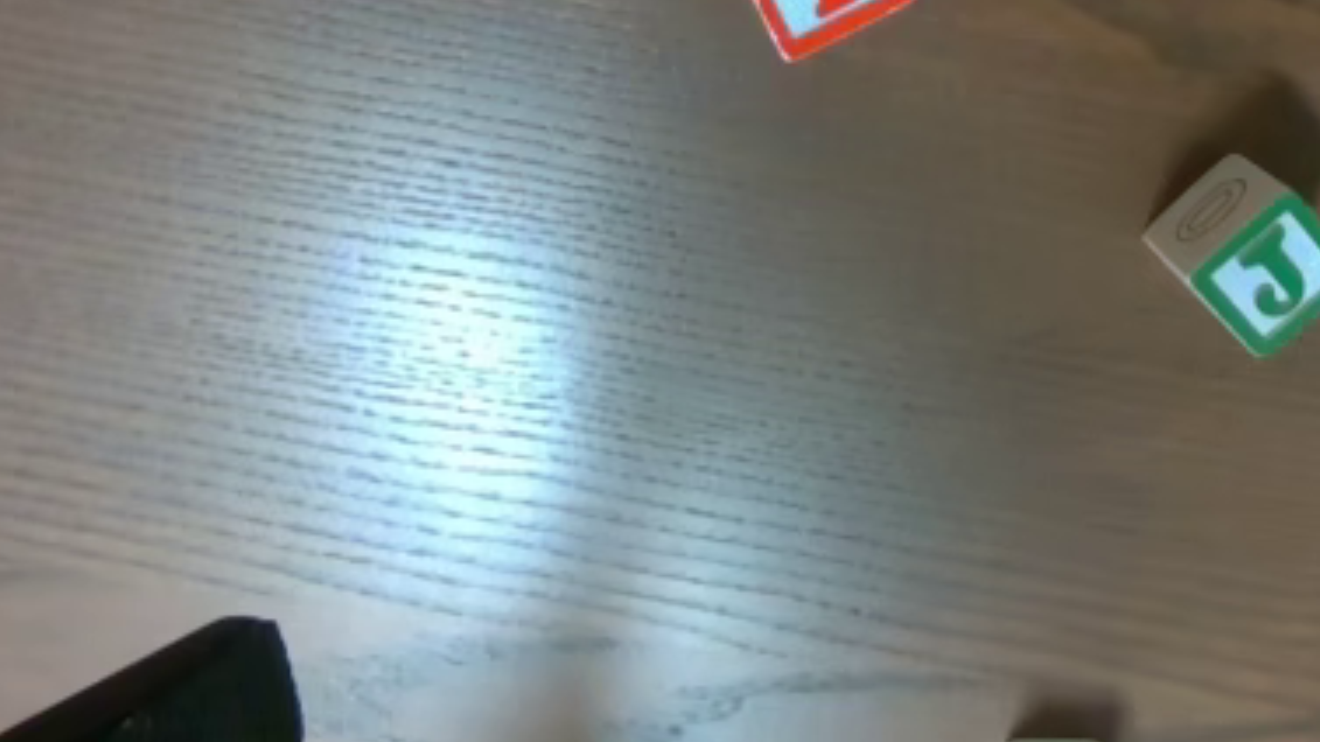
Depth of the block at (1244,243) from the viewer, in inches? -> 9.8
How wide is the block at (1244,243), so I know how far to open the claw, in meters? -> 0.039
